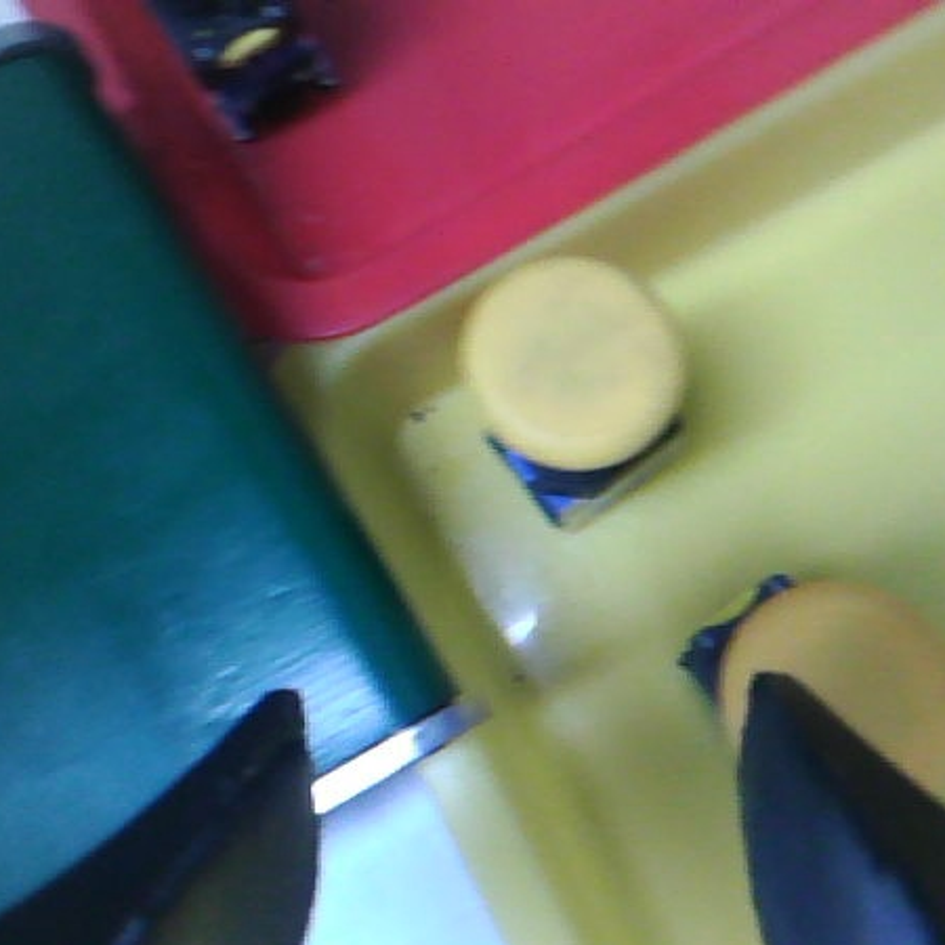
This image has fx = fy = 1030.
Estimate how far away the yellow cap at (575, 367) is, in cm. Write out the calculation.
Real size ≈ 3.8 cm
Edges: (525, 267), (622, 460)
Apparent size = √((622 − 525)² + (460 − 267)²) = 216 px
Depth = focal length × real size / apparent size = 1030 × 3.8 / 216 = 18.1 cm
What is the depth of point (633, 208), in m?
0.239
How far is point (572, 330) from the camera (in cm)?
18.0
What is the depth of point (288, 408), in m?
0.201
